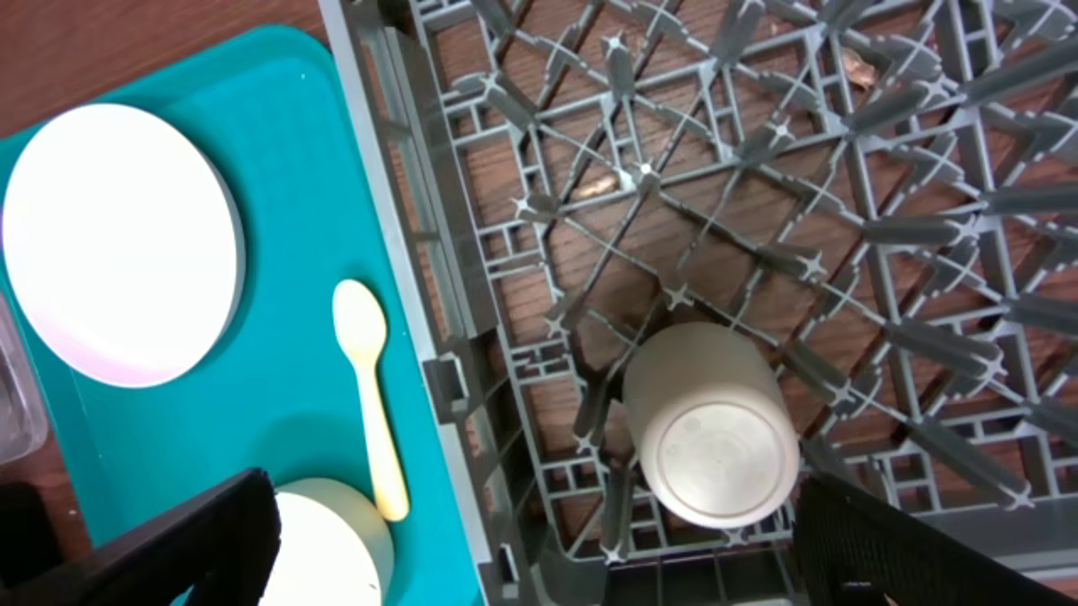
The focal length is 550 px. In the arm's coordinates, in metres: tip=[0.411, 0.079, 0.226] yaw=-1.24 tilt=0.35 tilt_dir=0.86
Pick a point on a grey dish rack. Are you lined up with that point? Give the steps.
Grey dish rack: at (955, 56)
Going straight down, the gripper lands at: (605, 312)
Offset right in the image ≈ 0.163 m
Offset up in the image ≈ 0.130 m
Image right, in the arm's axes = (cos(yaw), sin(yaw)) = (cos(-1.24), sin(-1.24)) = (0.325, -0.946)
Image up, in the arm's axes = (-sin(yaw), cos(yaw)) = (0.946, 0.325)
Move = offset right * image right + offset up * image up = 0.163 * (0.325, -0.946) + 0.130 * (0.946, 0.325) = (0.176, -0.112) m
New position = tip + move = (0.411, 0.079) + (0.176, -0.112) = (0.587, -0.033) m
Distance to move = sqrt(0.176^2 + (-0.112)^2) = 0.209 m
Lined up (within 0.02 m)? 0.209 >= 0.02, so no
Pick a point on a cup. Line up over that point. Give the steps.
Cup: at (713, 431)
Going straight down, the gripper lands at: (605, 312)
Offset right in the image ≈ 0.045 m
Offset up in the image ≈ -0.025 m
Image right, in the arm's axes = (cos(yaw), sin(yaw)) = (cos(-1.24), sin(-1.24)) = (0.325, -0.946)
Image up, in the arm's axes = (-sin(yaw), cos(yaw)) = (0.946, 0.325)
Move = offset right * image right + offset up * image up = 0.045 * (0.325, -0.946) + (-0.025) * (0.946, 0.325) = (-0.009, -0.051) m
New position = tip + move = (0.411, 0.079) + (-0.009, -0.051) = (0.402, 0.028) m
Distance to move = sqrt((-0.009)^2 + (-0.051)^2) = 0.052 m
Lined up before moving (within 0.02 m)? 0.052 >= 0.02, so no
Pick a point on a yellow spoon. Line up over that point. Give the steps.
Yellow spoon: at (357, 310)
Going straight down, the gripper lands at: (605, 312)
Offset right in the image ≈ -0.152 m
Offset up in the image ≈ -0.004 m
Image right, in the arm's axes = (cos(yaw), sin(yaw)) = (cos(-1.24), sin(-1.24)) = (0.325, -0.946)
Image up, in the arm's axes = (-sin(yaw), cos(yaw)) = (0.946, 0.325)
Move = offset right * image right + offset up * image up = -0.152 * (0.325, -0.946) + (-0.004) * (0.946, 0.325) = (-0.053, 0.142) m
New position = tip + move = (0.411, 0.079) + (-0.053, 0.142) = (0.358, 0.221) m
Distance to move = sqrt((-0.053)^2 + 0.142^2) = 0.152 m
Lined up before moving (within 0.02 m)? 0.152 >= 0.02, so no
